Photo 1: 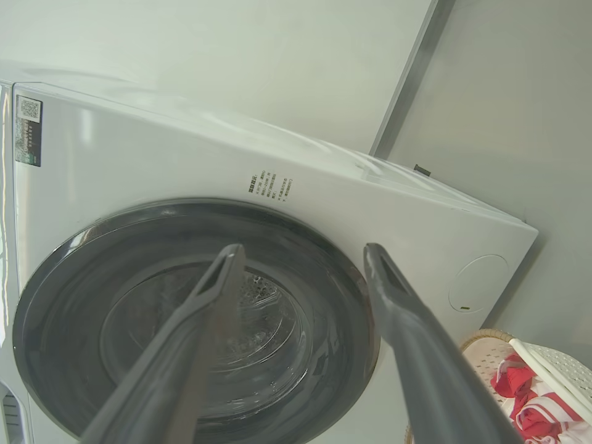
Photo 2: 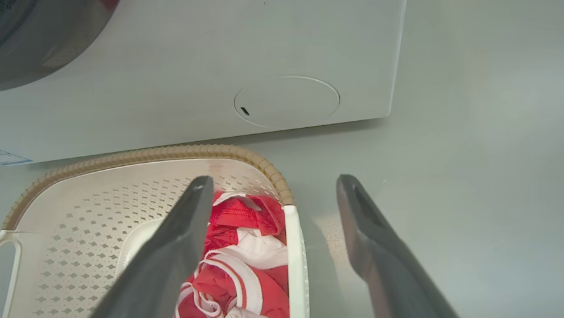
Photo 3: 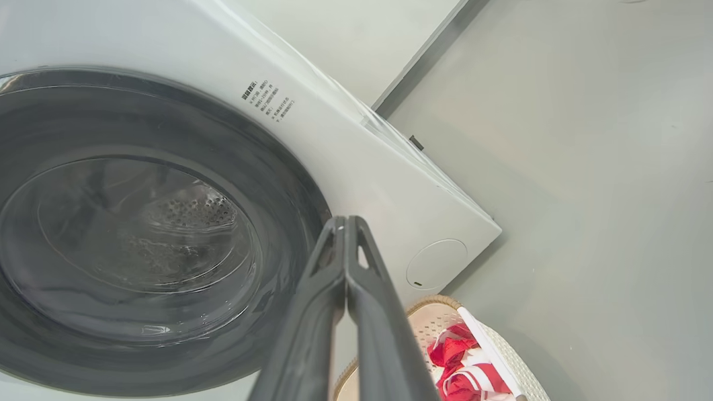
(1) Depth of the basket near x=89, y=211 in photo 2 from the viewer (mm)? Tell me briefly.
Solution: 350 millimeters.
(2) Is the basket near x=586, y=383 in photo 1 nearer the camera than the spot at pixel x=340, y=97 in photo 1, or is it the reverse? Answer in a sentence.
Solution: The basket near x=586, y=383 in photo 1 is the nearer one.
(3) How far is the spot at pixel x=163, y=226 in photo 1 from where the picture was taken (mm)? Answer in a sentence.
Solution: That's 367 millimeters.
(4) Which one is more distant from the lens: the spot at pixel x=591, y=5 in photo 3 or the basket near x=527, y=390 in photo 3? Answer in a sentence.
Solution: The spot at pixel x=591, y=5 in photo 3 is further away.
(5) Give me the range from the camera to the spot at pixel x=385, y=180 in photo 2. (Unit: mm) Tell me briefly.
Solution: About 374 millimeters.
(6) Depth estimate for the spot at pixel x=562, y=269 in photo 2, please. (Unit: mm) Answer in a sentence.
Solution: The camera is 287 millimeters from the spot at pixel x=562, y=269 in photo 2.
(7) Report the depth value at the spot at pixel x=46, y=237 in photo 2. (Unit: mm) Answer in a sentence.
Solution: Its depth is about 319 millimeters.
